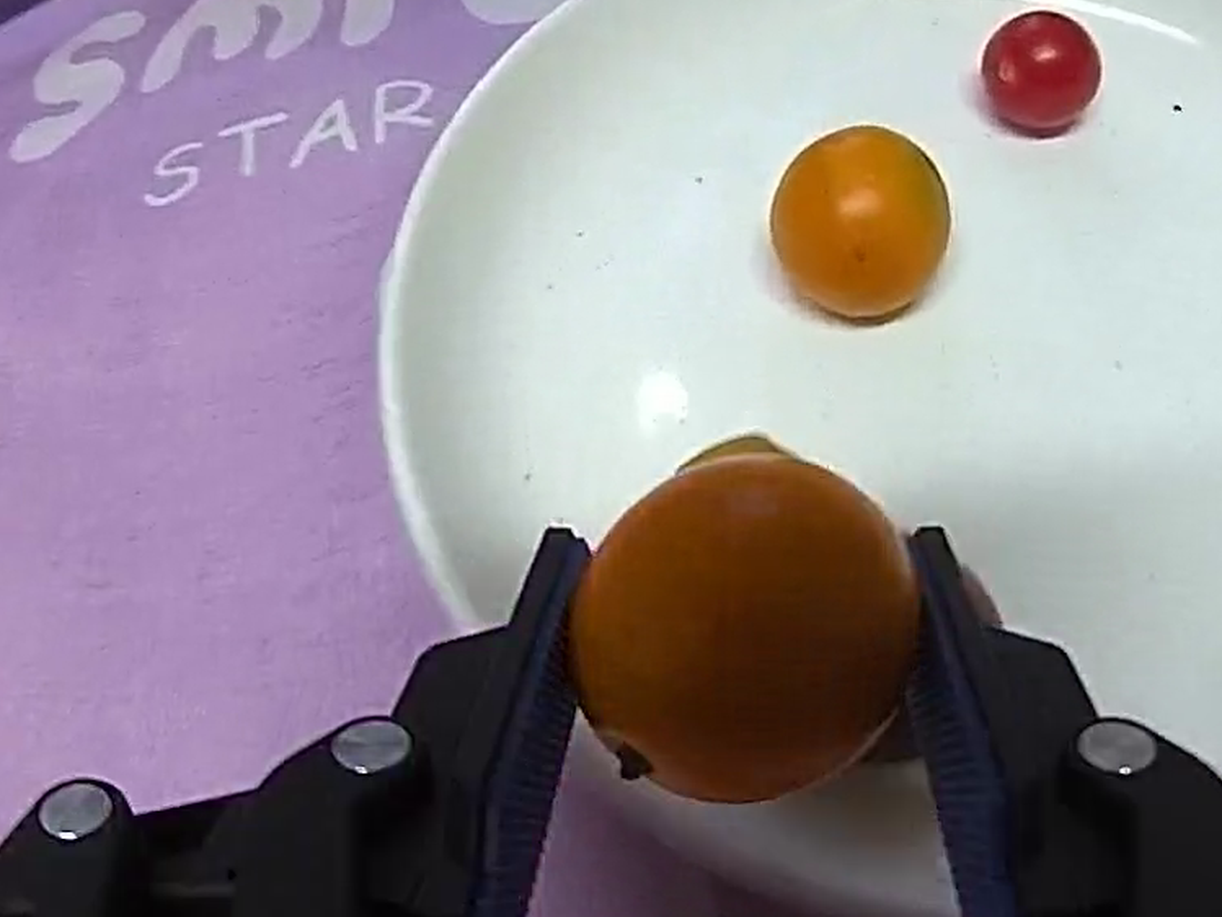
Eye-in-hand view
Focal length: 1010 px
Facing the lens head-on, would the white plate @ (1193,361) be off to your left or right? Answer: left
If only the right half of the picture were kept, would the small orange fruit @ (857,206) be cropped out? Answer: no
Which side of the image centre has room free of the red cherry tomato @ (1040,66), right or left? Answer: left
